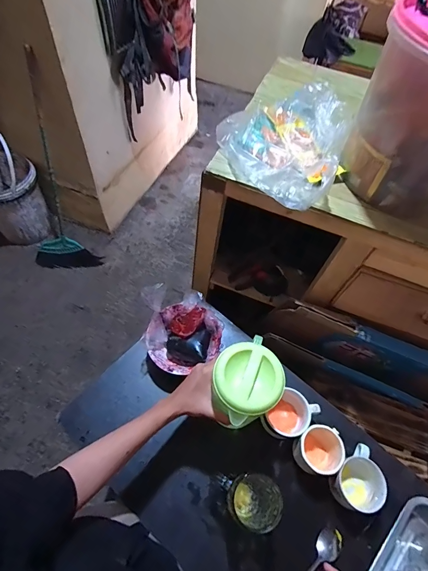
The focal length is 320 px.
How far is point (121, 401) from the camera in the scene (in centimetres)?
65.3

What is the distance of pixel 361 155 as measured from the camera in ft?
1.766

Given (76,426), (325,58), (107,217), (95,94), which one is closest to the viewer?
(76,426)

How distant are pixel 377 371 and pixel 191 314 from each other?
0.524m

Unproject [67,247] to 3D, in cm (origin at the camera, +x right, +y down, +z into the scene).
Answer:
(-73.3, -18.9, 159.0)

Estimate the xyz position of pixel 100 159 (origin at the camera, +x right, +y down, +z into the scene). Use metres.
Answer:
(-0.541, -0.600, 1.514)

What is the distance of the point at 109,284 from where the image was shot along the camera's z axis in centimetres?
160.0

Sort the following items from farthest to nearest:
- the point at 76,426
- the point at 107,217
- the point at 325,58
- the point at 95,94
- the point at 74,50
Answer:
the point at 325,58
the point at 107,217
the point at 95,94
the point at 74,50
the point at 76,426

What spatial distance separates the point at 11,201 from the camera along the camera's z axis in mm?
1425

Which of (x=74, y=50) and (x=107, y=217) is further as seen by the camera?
(x=107, y=217)

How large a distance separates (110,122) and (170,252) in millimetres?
679

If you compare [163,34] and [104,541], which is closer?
[104,541]

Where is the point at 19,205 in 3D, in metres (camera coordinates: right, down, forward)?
(-0.899, -0.368, 1.470)

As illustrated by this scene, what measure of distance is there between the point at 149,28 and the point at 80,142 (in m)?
0.545

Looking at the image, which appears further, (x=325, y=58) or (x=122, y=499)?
(x=325, y=58)

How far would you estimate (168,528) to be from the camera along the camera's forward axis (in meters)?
0.538

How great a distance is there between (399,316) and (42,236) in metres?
1.657

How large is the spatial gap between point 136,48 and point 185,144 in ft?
2.915

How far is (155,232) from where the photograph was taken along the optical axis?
1.784m

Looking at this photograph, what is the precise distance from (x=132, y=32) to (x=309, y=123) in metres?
1.113

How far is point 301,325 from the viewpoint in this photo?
0.858 metres

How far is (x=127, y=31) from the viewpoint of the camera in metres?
1.293

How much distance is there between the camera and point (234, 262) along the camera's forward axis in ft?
2.783
